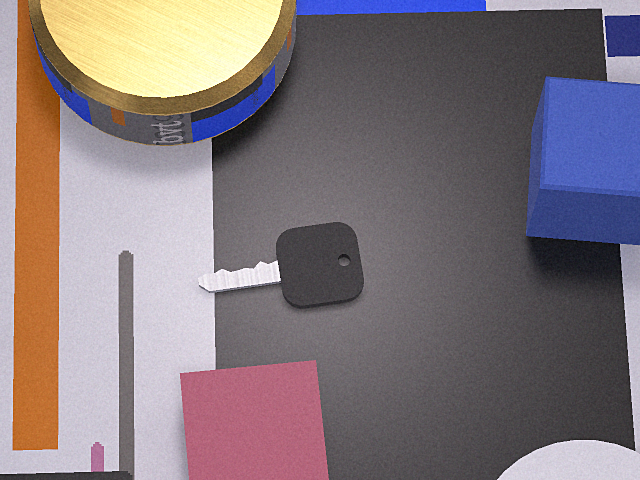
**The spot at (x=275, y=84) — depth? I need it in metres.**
Approx. 0.773 m.

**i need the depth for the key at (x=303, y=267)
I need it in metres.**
Approx. 0.758 m.

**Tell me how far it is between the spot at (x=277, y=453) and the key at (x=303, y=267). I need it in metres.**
Approx. 0.072 m.

